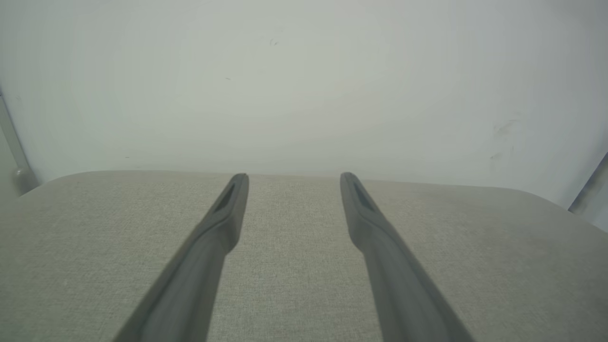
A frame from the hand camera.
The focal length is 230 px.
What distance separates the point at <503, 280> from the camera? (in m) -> 0.277 m from the camera.
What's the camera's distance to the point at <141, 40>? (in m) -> Looks like 0.512 m.
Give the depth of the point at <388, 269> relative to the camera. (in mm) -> The camera is 63 mm from the point at <388, 269>.
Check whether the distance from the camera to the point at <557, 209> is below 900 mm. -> yes
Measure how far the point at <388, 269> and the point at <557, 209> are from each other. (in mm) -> 672 mm
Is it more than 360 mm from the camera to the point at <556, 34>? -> yes
